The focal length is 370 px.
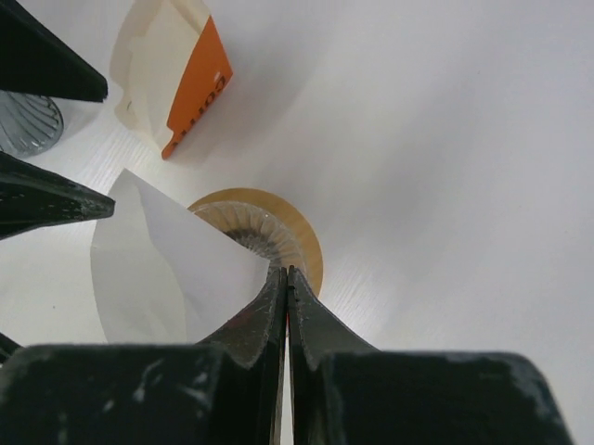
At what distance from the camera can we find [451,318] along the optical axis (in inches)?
16.26

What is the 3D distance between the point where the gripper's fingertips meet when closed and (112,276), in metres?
0.095

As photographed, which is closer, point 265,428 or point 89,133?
point 265,428

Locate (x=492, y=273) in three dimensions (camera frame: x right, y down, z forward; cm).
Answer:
(22.3, 5.5, 41.2)

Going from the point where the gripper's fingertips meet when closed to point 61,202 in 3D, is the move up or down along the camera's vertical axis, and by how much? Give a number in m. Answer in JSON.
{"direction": "up", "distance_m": 0.029}

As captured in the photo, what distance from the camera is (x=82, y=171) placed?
409 millimetres

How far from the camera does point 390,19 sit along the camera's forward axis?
40.5 cm

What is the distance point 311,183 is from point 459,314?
226 mm

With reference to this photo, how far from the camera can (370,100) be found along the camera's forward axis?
1.338 feet

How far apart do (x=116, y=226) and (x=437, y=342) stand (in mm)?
369

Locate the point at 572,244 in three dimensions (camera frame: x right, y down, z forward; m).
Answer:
(0.315, 0.021, 0.411)

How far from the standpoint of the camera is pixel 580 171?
40.9cm

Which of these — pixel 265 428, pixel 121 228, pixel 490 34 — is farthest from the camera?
pixel 490 34

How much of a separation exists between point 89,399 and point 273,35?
0.440m

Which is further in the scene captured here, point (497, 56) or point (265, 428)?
point (497, 56)

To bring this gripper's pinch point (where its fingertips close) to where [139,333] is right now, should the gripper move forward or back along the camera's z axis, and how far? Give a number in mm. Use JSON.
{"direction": "forward", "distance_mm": 36}

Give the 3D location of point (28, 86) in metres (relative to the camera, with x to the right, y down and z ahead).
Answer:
(-0.123, -0.064, 0.165)

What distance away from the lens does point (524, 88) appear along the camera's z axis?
0.407 metres

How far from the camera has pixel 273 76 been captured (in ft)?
1.335

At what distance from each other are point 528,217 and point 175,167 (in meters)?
0.404

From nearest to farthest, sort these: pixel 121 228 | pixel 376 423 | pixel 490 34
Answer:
pixel 376 423 → pixel 121 228 → pixel 490 34

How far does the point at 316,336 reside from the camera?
0.079 meters

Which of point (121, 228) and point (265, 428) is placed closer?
point (265, 428)

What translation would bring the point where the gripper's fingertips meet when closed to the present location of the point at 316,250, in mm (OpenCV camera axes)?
(18, -2, 119)

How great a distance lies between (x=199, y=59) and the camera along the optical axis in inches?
11.95

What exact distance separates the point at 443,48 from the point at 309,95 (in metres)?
0.160

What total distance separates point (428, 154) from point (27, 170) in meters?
0.380
